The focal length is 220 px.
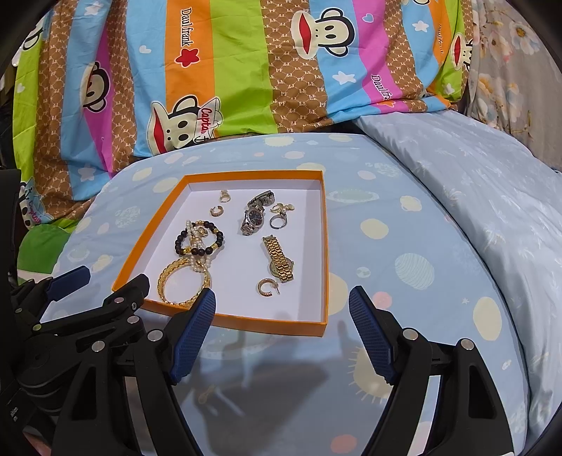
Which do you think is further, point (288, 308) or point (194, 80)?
point (194, 80)

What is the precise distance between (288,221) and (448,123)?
0.655 metres

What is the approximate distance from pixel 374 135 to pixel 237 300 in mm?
441

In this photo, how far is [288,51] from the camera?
1.414 ft

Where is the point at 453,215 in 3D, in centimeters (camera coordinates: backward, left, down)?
(-24.2, -24.7, -3.0)

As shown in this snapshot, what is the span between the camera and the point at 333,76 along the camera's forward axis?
46.2 centimetres

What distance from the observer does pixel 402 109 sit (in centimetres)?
48.0

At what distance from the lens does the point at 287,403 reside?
128mm

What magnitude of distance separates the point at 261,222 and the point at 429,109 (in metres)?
0.711

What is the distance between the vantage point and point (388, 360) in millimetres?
63

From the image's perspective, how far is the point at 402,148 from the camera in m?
0.340

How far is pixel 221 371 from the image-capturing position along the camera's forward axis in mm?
147

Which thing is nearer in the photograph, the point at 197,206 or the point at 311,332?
the point at 311,332

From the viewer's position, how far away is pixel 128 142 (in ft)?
1.502

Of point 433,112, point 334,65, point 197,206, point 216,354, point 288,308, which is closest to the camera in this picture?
point 216,354

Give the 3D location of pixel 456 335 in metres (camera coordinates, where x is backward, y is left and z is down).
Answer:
(-0.143, -0.168, 0.096)

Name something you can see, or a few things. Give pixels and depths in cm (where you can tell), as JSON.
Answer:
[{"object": "black bead bracelet", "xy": [180, 241]}, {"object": "orange box", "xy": [325, 253], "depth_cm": 19.9}, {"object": "gold watch", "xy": [279, 258], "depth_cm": 21.3}, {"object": "silver ring", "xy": [278, 221]}, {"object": "striped cartoon-monkey quilt", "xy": [228, 70], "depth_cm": 43.4}, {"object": "gold bangle", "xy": [163, 280]}]

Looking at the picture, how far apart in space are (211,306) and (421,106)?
77.1cm
